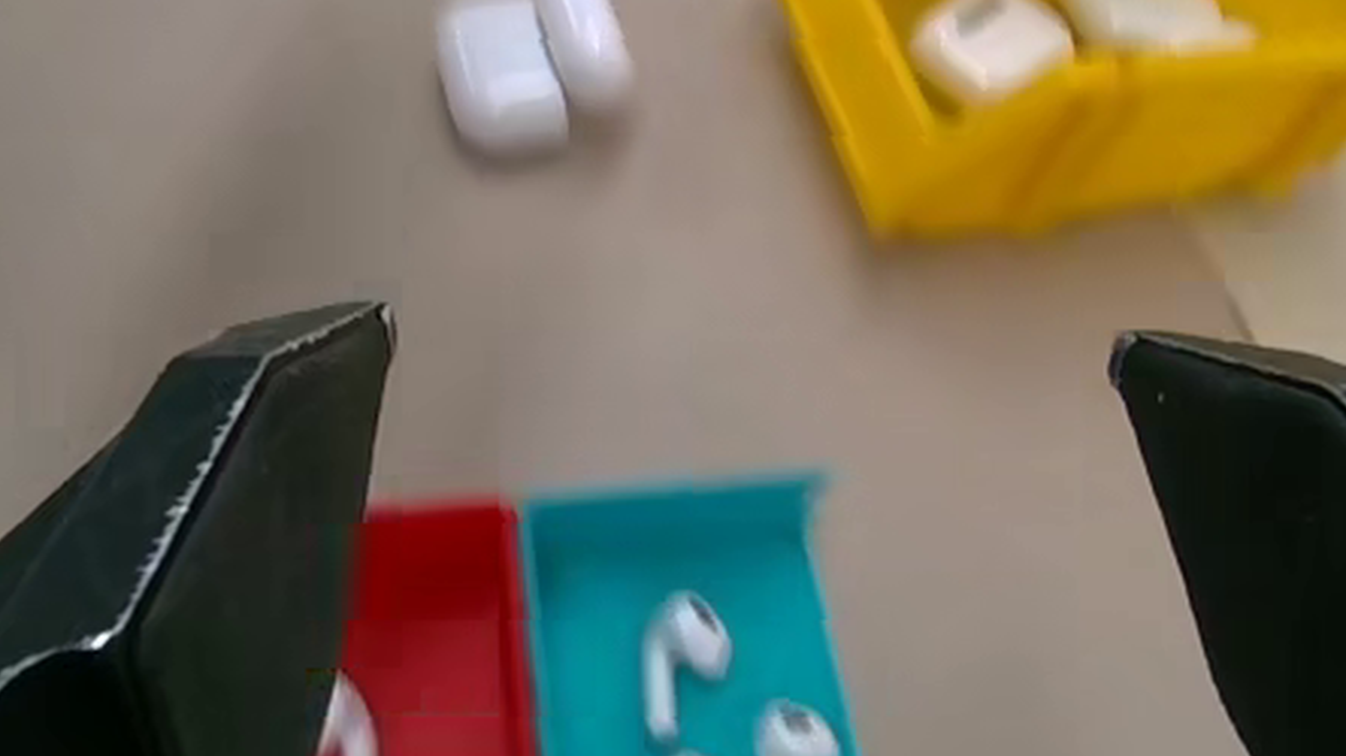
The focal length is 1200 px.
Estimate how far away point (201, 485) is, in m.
0.064
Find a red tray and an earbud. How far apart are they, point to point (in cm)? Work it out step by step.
Red tray: pixel (446, 706), depth ≈ 25.8 cm
Earbud: pixel (688, 636), depth ≈ 27.2 cm
Difference across the image ≈ 5.4 cm
Depth difference = 27.2 − 25.8 = 1.4 cm
Straight-line distance = √(difference across the image² + depth difference²) = √(5.4² + 1.4²) = 5.6 cm
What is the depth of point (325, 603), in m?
0.080
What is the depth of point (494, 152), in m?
0.356
